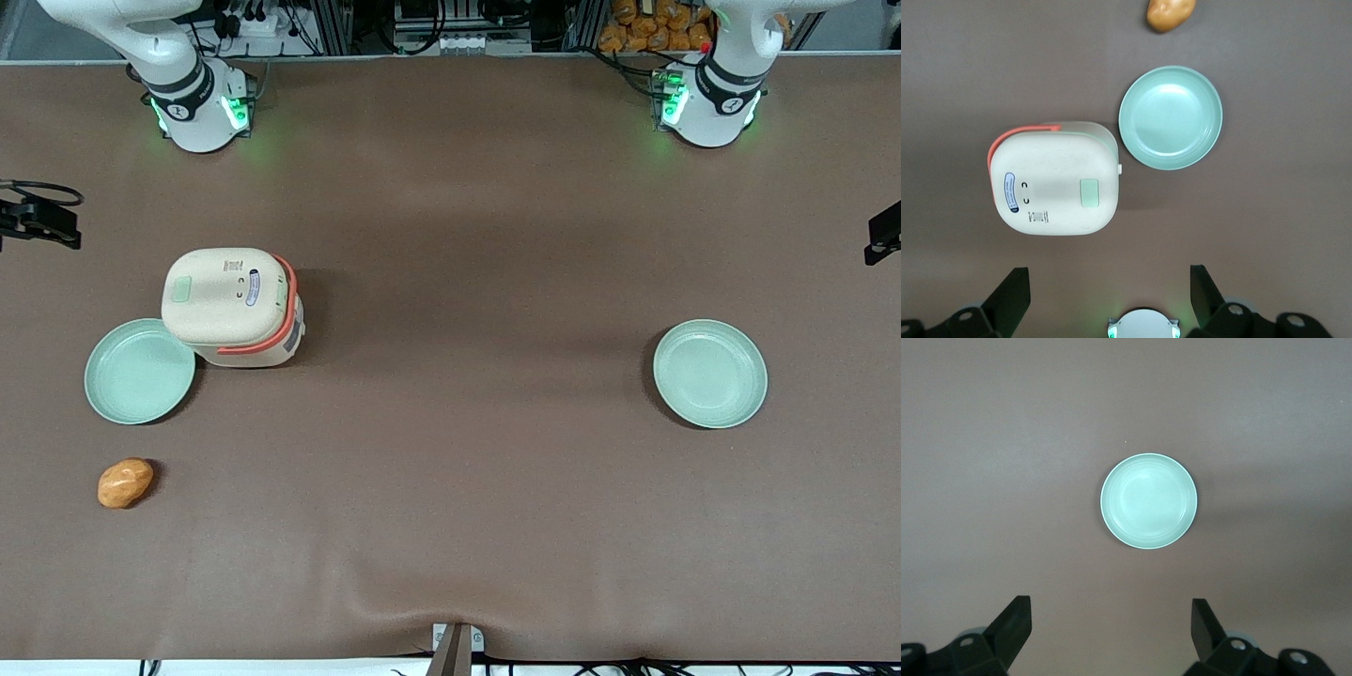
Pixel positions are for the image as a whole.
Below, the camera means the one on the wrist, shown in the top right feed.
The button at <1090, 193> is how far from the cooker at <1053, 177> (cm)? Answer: approx. 5.6 cm
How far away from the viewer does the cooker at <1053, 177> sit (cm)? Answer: approx. 39.1 cm
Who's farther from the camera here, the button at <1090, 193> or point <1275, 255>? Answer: point <1275, 255>
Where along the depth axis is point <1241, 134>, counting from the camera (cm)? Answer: approx. 55.9 cm
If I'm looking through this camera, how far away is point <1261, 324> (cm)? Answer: approx. 9.5 cm
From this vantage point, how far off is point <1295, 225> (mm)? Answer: approx. 627 mm
